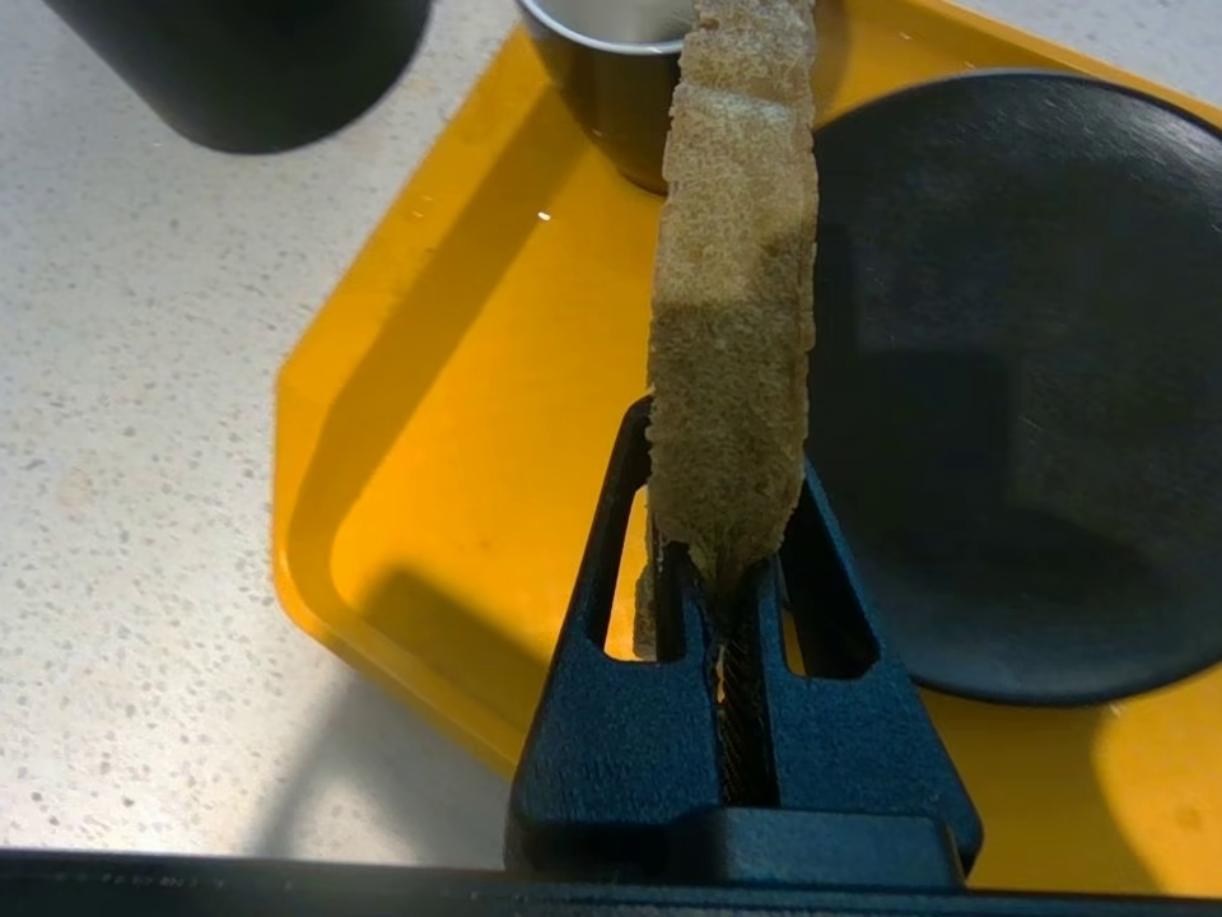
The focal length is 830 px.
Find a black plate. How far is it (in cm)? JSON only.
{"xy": [1097, 403], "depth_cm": 25.2}
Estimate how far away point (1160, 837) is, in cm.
23.7
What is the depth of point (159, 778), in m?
0.285
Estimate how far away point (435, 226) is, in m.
0.278
